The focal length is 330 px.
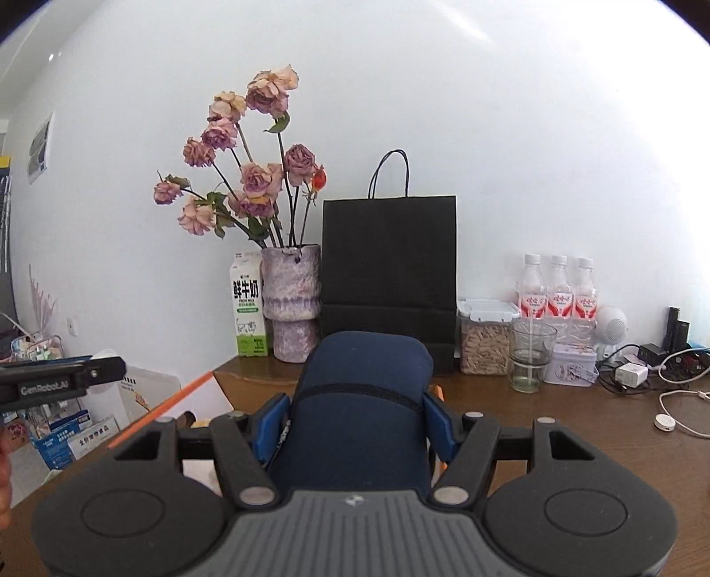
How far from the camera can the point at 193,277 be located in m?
0.845

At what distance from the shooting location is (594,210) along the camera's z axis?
0.534m

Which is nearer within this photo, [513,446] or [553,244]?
[513,446]

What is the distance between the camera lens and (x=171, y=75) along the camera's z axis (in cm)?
70.7

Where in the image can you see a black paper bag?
(391, 275)

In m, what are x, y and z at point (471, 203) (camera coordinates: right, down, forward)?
(0.234, -0.238, 0.611)

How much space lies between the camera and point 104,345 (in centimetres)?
107.3

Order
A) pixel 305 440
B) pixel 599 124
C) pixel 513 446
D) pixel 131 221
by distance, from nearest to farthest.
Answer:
pixel 513 446 → pixel 305 440 → pixel 599 124 → pixel 131 221

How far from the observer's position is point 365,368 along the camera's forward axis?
0.426 feet

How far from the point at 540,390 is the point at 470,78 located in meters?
0.644

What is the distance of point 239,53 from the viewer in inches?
25.20

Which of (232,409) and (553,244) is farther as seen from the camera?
(553,244)

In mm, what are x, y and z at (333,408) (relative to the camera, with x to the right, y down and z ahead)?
(-8, 31, 116)

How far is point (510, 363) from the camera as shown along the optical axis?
54.7 centimetres

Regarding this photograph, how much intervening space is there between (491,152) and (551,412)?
505 millimetres

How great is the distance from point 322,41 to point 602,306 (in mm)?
885

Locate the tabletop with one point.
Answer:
(577, 426)

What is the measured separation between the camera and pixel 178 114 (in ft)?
2.402

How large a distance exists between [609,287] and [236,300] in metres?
0.824

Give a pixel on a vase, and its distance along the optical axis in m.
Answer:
(291, 302), 0.641 m

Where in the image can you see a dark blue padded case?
(362, 391)
